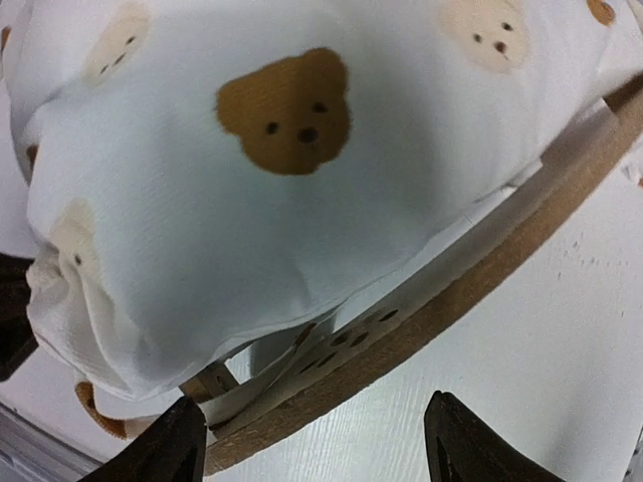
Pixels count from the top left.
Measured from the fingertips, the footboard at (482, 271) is 75mm away.
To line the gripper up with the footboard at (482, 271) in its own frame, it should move 60mm right and 28mm up.
